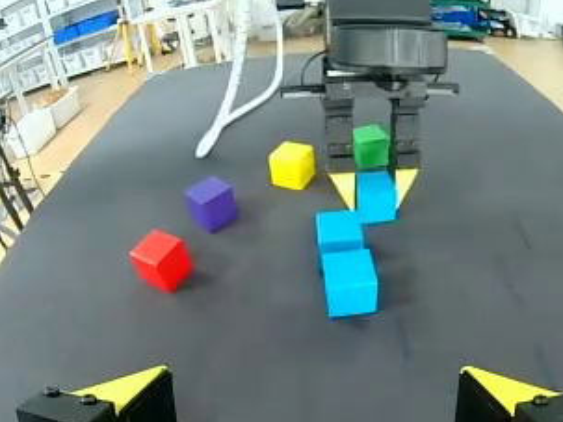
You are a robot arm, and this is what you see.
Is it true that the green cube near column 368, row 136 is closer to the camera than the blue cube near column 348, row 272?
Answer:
No
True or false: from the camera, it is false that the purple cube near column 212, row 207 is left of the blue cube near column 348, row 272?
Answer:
False
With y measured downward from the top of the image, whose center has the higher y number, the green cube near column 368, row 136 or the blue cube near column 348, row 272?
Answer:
The blue cube
